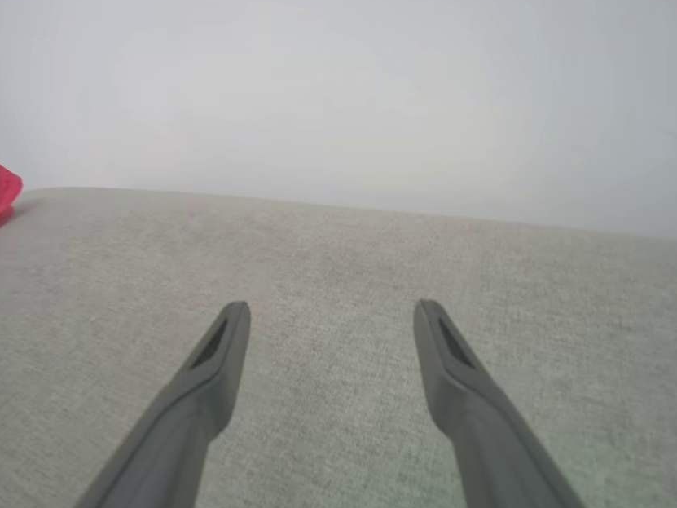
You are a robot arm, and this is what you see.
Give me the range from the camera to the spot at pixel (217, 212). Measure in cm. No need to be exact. About 36 cm
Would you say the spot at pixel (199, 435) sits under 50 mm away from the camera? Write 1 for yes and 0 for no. 0
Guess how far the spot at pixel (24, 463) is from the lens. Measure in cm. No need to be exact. About 17 cm
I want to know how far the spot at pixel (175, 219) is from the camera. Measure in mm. About 357 mm
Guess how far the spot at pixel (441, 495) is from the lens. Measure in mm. About 144 mm
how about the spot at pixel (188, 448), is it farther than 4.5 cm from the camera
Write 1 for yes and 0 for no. 1
